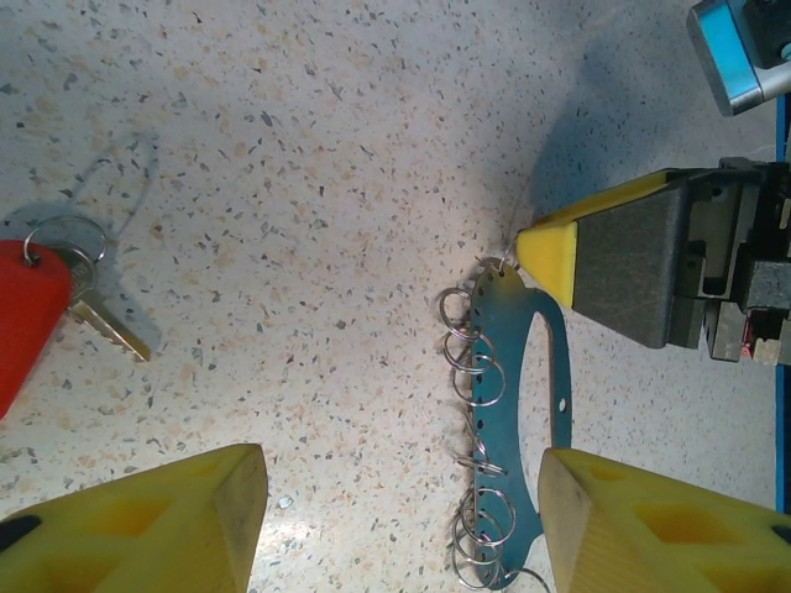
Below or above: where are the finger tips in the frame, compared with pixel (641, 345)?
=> below
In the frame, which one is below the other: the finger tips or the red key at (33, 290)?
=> the finger tips
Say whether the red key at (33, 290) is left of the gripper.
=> yes
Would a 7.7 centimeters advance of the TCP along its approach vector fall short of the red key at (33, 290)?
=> no
